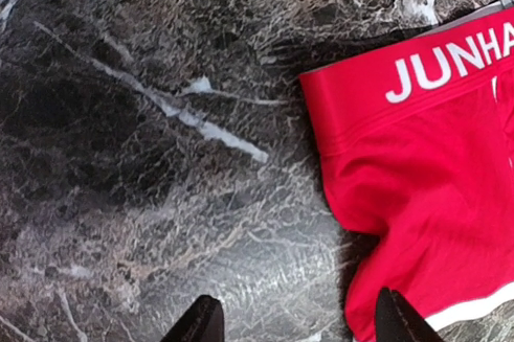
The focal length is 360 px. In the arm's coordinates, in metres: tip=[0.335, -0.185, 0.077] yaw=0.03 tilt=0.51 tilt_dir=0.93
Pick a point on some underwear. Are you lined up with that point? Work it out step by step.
Underwear: pixel (466, 136)
Where the gripper would land: (252, 239)
Offset right in the image: about 0.113 m
Offset up in the image: about 0.041 m
Image right, in the arm's axes = (cos(yaw), sin(yaw)) = (cos(0.03), sin(0.03)) = (1.000, 0.030)
Image up, in the arm's axes = (-sin(yaw), cos(yaw)) = (-0.030, 1.000)
Move = offset right * image right + offset up * image up = 0.113 * (1.000, 0.030) + 0.041 * (-0.030, 1.000) = (0.112, 0.044) m
Target = tip + move = (0.335, -0.185) + (0.112, 0.044) = (0.447, -0.141) m
Distance to move = sqrt(0.112^2 + 0.044^2) = 0.120 m
Lined up (within 0.02 m)? 0.120 >= 0.02, so no
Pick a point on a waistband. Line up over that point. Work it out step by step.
Waistband: pixel (366, 91)
Where the gripper would land: (252, 239)
Offset right in the image: about 0.048 m
Offset up in the image: about 0.064 m
Image right, in the arm's axes = (cos(yaw), sin(yaw)) = (cos(0.03), sin(0.03)) = (1.000, 0.030)
Image up, in the arm's axes = (-sin(yaw), cos(yaw)) = (-0.030, 1.000)
Move = offset right * image right + offset up * image up = 0.048 * (1.000, 0.030) + 0.064 * (-0.030, 1.000) = (0.046, 0.065) m
Target = tip + move = (0.335, -0.185) + (0.046, 0.065) = (0.381, -0.120) m
Distance to move = sqrt(0.046^2 + 0.065^2) = 0.080 m
Already lined up (within 0.02 m)? 0.080 >= 0.02, so no
